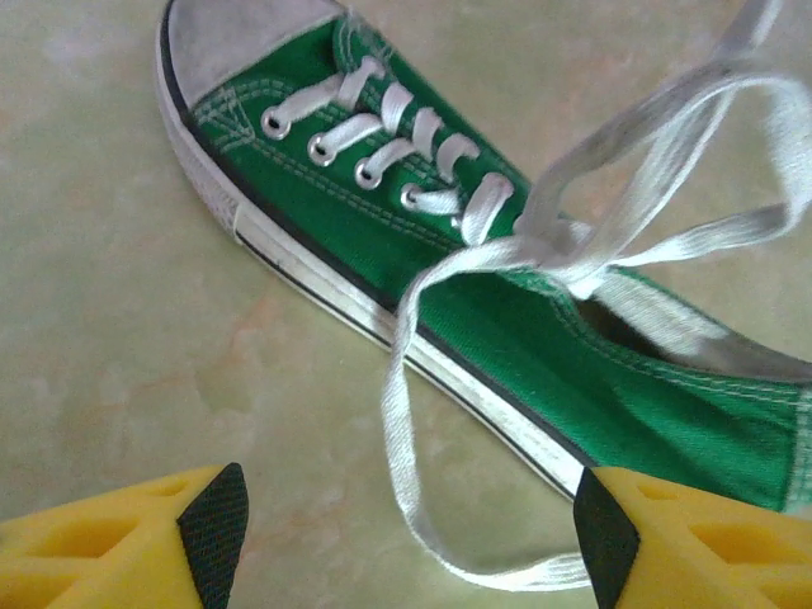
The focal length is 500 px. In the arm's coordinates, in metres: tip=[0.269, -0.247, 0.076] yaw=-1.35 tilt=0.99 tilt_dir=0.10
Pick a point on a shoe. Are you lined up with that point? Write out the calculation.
Shoe: pixel (331, 161)
Where the gripper would land if it went straight down: (373, 494)
Offset right in the image ≈ -0.022 m
Offset up in the image ≈ 0.098 m
Image right, in the arm's axes = (cos(yaw), sin(yaw)) = (cos(-1.35), sin(-1.35)) = (0.219, -0.976)
Image up, in the arm's axes = (-sin(yaw), cos(yaw)) = (0.976, 0.219)
Move = offset right · image right + offset up · image up = -0.022 · (0.219, -0.976) + 0.098 · (0.976, 0.219) = (0.091, 0.043) m
Goal = tip + move = (0.269, -0.247) + (0.091, 0.043) = (0.360, -0.204) m
Length of the move = √(0.091² + 0.043²) = 0.101 m
Lined up (within 0.02 m)? 0.101 ≥ 0.02, so no
